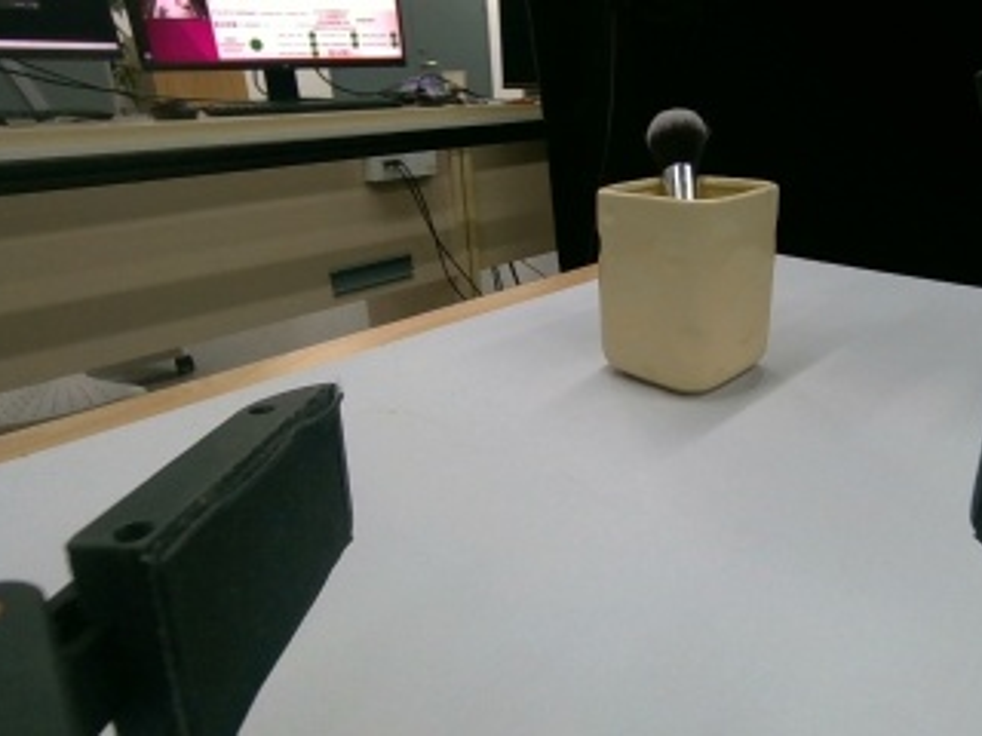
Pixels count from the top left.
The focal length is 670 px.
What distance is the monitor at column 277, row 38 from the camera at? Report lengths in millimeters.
~1580 mm

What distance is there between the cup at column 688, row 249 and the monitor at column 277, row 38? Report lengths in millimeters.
~1642 mm

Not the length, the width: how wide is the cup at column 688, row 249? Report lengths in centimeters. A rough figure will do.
~10 cm

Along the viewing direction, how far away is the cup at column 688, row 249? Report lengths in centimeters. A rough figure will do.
~34 cm

